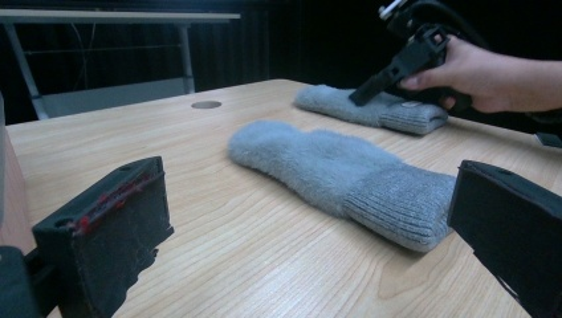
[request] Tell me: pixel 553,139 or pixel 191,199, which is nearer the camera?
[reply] pixel 191,199
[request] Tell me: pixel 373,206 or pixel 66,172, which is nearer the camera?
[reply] pixel 373,206
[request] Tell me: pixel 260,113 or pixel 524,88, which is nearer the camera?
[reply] pixel 524,88
